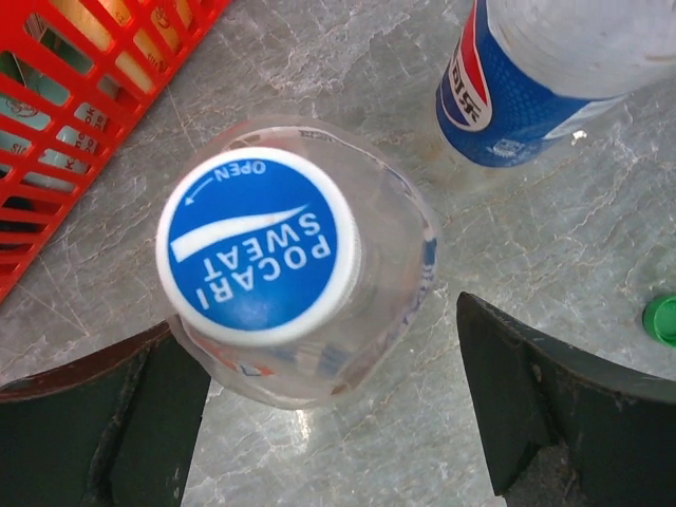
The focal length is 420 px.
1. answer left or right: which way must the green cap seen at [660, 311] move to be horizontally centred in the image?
Left.
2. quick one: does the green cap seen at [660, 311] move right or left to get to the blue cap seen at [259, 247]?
Left.
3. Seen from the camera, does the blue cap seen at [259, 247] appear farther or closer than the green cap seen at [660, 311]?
Closer.
